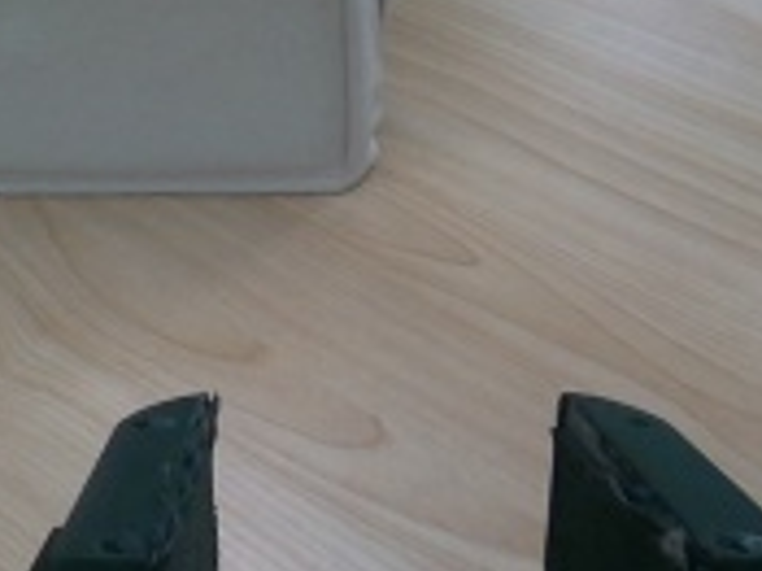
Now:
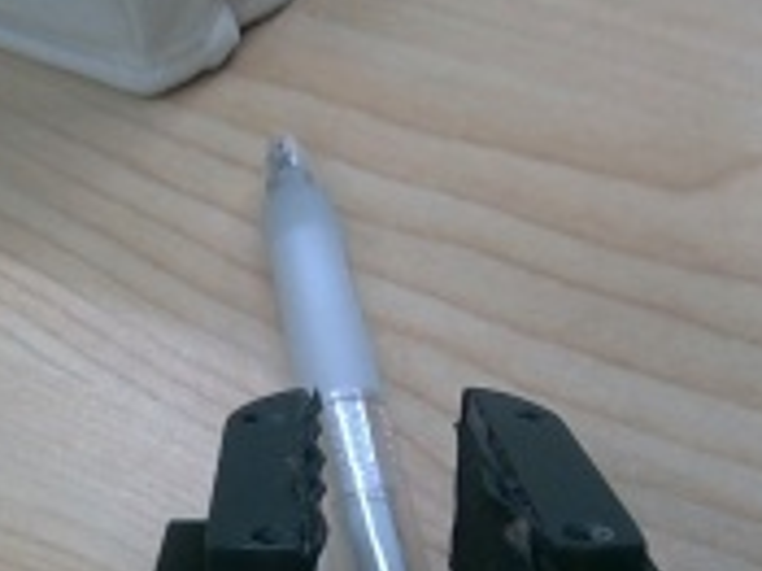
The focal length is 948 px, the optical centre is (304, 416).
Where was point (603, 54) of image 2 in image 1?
out of view
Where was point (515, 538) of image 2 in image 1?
on the gripper
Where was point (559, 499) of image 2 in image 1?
on the gripper
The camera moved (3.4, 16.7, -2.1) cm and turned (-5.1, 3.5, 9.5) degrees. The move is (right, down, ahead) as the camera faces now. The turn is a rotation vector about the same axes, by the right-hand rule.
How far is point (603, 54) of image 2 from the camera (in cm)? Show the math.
Match in image 1: out of view, so can't triangulate
Depth ≈ 16.4 cm
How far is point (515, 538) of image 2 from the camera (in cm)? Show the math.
Match in image 1: it moves with the camera, so can't triangulate
Depth ≈ 7.8 cm
